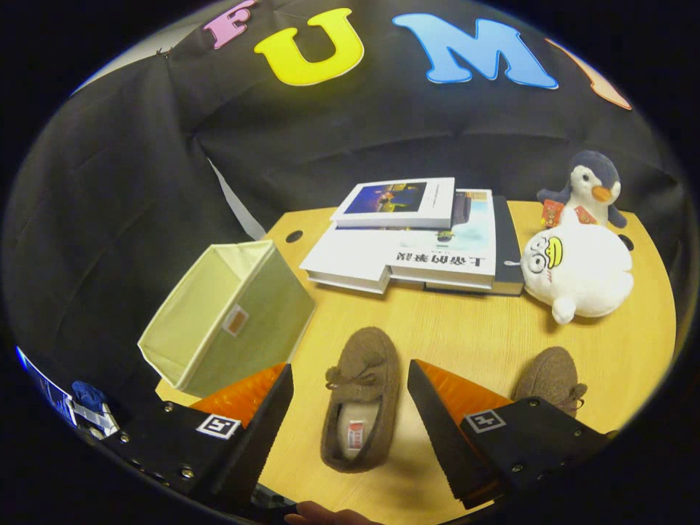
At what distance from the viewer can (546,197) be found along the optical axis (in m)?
0.30

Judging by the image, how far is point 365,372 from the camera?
0.830ft

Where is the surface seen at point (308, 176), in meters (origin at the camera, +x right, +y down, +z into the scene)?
(-0.139, -0.331, 0.745)

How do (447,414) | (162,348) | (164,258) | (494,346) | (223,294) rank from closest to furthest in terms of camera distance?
(447,414) < (494,346) < (162,348) < (223,294) < (164,258)

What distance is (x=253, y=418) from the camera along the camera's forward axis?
0.238 ft

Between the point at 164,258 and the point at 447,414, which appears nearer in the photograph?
the point at 447,414

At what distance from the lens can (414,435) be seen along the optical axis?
212 mm

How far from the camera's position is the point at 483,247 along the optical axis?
1.057 ft

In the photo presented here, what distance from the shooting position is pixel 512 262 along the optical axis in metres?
0.32

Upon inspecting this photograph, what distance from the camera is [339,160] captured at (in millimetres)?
662

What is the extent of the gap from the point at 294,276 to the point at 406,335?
20.8cm

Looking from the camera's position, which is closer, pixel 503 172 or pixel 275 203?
pixel 503 172

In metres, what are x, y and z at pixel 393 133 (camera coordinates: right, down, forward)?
(0.112, -0.387, 0.536)

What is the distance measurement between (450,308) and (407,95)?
557mm

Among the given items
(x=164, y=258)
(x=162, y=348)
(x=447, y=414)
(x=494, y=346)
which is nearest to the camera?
(x=447, y=414)

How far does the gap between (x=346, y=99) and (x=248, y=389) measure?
695 mm

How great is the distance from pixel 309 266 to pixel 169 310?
0.29m

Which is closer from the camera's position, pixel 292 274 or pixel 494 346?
pixel 494 346

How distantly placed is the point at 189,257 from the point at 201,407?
987 mm

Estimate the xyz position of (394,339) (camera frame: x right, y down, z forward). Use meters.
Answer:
(0.068, 0.133, 0.340)

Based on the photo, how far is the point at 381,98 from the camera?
0.46m

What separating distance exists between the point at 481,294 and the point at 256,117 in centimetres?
85.0

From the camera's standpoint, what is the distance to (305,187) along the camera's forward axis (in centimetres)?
78.4
